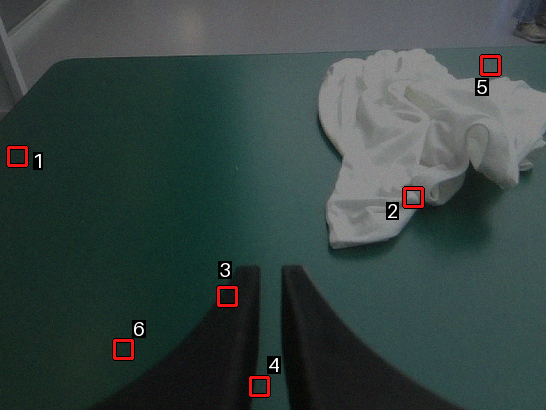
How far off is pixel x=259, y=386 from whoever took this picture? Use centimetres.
~27.4 centimetres
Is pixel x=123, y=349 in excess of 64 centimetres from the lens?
no
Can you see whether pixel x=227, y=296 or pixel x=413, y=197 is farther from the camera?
pixel x=413, y=197
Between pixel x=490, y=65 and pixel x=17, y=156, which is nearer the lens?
pixel x=17, y=156
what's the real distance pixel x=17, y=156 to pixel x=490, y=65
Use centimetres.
~68.4 centimetres
